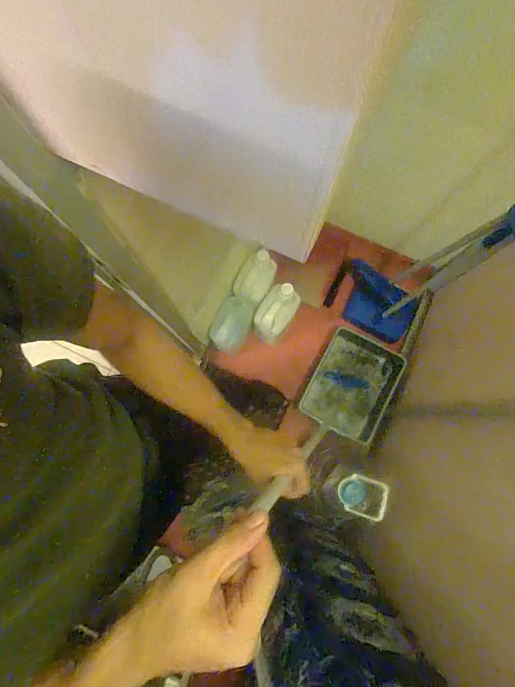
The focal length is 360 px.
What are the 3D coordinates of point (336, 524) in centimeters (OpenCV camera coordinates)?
(22.6, 51.7, 101.8)

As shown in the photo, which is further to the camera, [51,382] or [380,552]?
[380,552]

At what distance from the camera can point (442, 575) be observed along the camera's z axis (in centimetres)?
84.7

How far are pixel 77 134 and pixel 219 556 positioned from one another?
1.158 ft

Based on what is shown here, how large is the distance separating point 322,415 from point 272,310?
19.66 inches

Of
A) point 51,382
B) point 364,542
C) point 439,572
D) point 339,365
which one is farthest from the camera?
point 339,365

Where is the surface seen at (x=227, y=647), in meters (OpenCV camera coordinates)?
(-0.019, 0.194, 0.228)

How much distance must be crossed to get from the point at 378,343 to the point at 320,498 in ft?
2.475

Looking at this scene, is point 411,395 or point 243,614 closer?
point 243,614

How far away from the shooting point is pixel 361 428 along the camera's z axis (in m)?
1.386

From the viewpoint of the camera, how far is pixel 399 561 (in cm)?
90.0

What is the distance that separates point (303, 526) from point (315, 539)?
4.9cm

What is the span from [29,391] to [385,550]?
0.947 metres

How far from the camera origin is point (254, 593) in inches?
9.62

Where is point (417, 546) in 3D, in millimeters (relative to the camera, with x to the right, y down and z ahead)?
(418, 531, 930)

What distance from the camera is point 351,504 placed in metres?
1.022

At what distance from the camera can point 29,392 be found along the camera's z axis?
0.397 m

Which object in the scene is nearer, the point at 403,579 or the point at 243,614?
the point at 243,614

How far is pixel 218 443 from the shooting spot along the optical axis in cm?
52.8

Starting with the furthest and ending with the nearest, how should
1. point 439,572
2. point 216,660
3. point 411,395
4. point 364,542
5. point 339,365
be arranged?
1. point 339,365
2. point 411,395
3. point 364,542
4. point 439,572
5. point 216,660

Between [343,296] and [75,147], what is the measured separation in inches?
55.59

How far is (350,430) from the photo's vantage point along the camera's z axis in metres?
1.393

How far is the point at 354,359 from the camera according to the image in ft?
5.139
